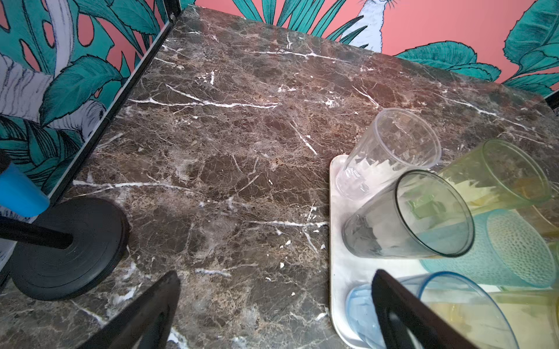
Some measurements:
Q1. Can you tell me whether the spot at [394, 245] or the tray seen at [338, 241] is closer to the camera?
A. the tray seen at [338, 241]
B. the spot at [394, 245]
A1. B.

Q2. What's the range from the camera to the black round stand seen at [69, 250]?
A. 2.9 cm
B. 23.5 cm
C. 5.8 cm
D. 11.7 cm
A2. B.

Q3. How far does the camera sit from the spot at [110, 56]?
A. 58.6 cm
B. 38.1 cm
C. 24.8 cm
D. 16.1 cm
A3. B.

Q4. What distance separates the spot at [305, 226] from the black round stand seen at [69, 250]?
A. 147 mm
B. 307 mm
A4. B.

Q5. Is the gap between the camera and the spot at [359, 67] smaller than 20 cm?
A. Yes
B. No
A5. B.

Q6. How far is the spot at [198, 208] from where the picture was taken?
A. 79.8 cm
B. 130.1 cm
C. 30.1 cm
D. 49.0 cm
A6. C.

